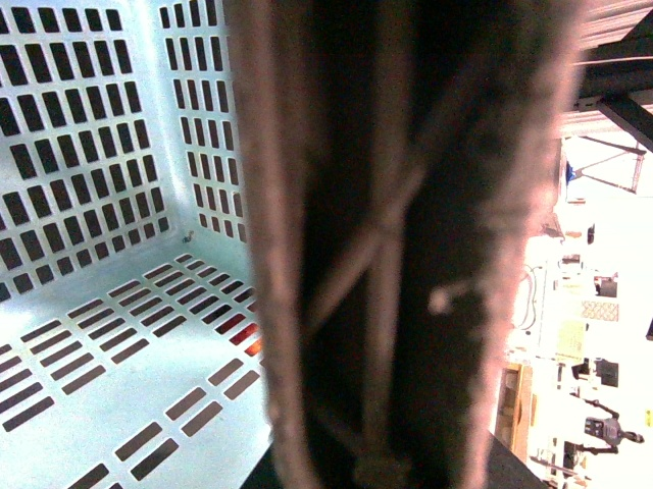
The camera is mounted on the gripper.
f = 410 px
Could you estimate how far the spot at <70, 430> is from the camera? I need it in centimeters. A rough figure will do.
22 centimeters.
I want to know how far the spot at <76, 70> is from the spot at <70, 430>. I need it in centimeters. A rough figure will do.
The distance is about 21 centimeters.
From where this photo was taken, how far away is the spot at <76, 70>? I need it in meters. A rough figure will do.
0.25 meters.
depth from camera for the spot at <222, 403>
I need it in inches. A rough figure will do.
9 inches.
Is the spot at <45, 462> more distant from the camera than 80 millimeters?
Yes.
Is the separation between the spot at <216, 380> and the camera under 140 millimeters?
No.
